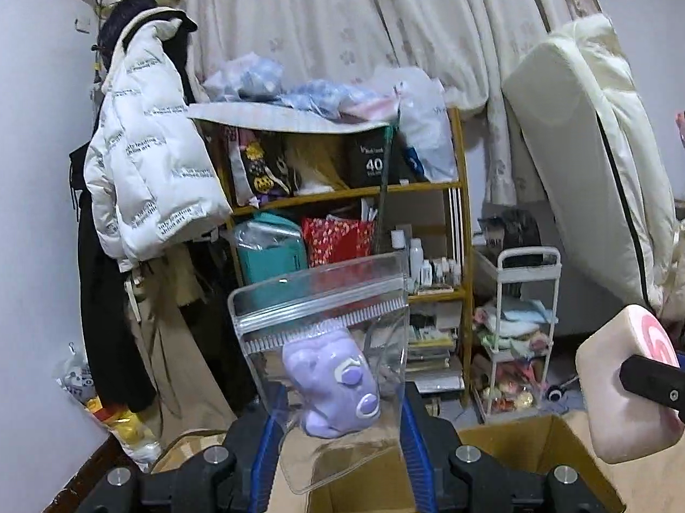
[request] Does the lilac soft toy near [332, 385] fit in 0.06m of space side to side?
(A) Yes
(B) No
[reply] (A) Yes
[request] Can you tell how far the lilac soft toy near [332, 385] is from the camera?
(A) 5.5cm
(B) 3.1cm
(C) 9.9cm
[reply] (C) 9.9cm
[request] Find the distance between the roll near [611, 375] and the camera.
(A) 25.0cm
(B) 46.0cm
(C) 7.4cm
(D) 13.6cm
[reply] (D) 13.6cm
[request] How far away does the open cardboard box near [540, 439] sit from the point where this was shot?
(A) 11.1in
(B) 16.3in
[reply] (A) 11.1in
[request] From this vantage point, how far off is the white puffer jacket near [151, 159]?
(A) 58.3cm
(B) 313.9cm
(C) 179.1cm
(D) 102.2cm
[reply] (A) 58.3cm
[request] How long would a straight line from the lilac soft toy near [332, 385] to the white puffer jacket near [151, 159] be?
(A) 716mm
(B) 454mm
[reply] (A) 716mm
